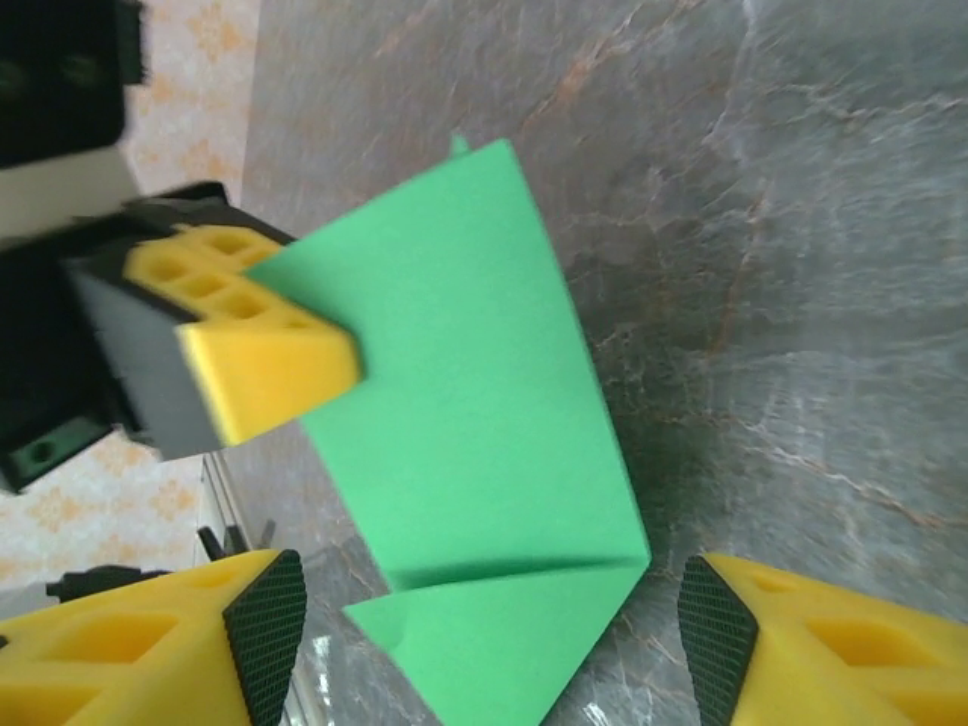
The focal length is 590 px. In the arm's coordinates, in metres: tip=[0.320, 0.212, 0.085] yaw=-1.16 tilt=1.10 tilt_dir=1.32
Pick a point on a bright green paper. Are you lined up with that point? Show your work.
Bright green paper: pixel (472, 454)
Going straight down, the gripper lands at: (752, 537)
Error right in the picture ≈ -0.045 m
Error up in the picture ≈ 0.017 m
Picture right, in the arm's axes = (cos(yaw), sin(yaw)) = (cos(-1.16), sin(-1.16)) = (0.399, -0.917)
Picture up, in the arm's axes = (-sin(yaw), cos(yaw)) = (0.917, 0.399)
Move = error right * picture right + error up * picture up = -0.045 * (0.399, -0.917) + 0.017 * (0.917, 0.399) = (-0.002, 0.048) m
Target = tip + move = (0.320, 0.212) + (-0.002, 0.048) = (0.318, 0.260) m
Distance to move = sqrt((-0.002)^2 + 0.048^2) = 0.048 m
Lined up (within 0.02 m)? 0.048 >= 0.02, so no
